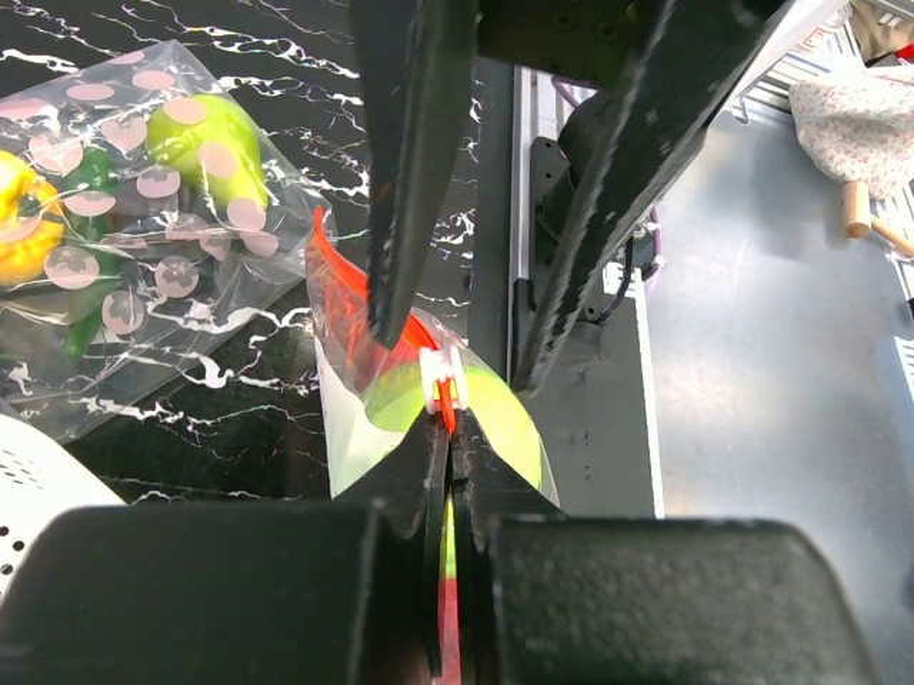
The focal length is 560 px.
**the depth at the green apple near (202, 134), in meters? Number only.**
0.366

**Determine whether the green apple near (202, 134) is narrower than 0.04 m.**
No

